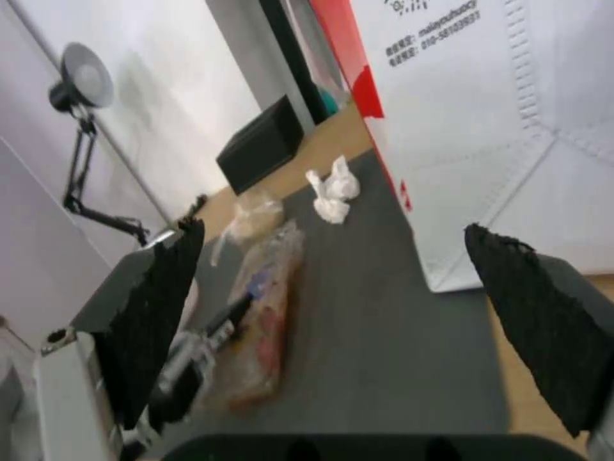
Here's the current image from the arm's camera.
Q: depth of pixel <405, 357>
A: 10.3 inches
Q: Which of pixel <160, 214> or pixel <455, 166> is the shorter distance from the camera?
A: pixel <455, 166>
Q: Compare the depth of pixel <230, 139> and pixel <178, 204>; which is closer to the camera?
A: pixel <230, 139>
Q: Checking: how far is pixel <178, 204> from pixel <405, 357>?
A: 41.9 inches
